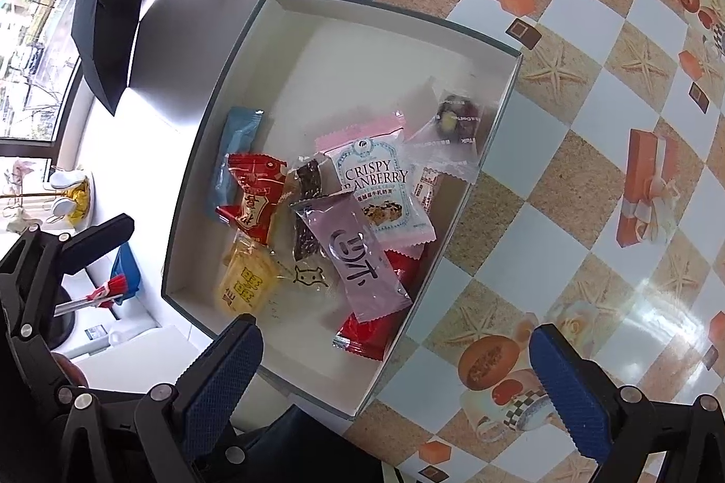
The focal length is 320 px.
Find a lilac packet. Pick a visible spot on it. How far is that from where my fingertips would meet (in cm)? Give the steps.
Where the fingertips would meet: at (396, 320), depth: about 12.9 cm
Lilac packet: at (359, 262), depth: about 18.9 cm
Forward = object depth - fingertip depth = 18.9 - 12.9 = 6.0 cm
Right of the fingertips: about -2.1 cm
Down from the fingertips: about -1.9 cm
Straight-line distance = sqrt(forward^2 + right^2 + down^2) = sqrt(6.0^2 + (-2.1)^2 + (-1.9)^2) = 6.6 cm
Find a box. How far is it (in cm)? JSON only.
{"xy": [390, 16], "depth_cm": 19.3}
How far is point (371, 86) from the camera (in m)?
0.219
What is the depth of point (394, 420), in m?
0.243
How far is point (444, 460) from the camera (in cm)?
23.6
